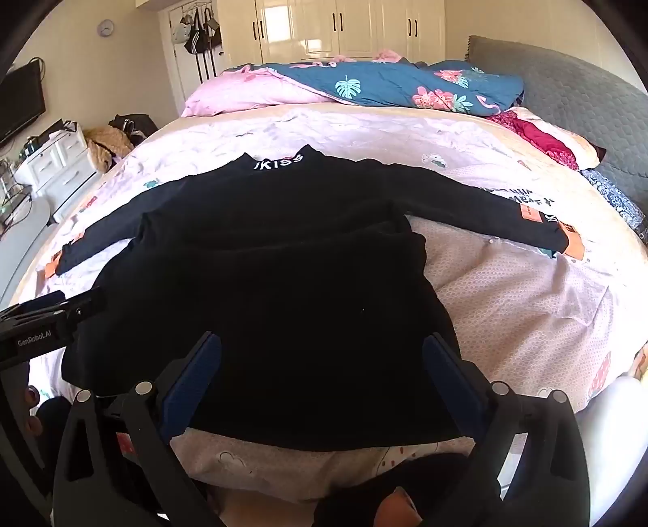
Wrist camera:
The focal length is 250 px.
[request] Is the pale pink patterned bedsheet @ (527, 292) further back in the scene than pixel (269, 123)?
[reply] Nope.
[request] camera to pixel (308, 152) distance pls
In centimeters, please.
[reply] 43.4
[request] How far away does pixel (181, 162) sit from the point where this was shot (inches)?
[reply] 20.1
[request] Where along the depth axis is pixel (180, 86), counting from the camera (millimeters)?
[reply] 2300
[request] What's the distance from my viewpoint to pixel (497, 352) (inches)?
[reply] 6.4
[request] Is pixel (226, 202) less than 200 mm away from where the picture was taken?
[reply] Nope.
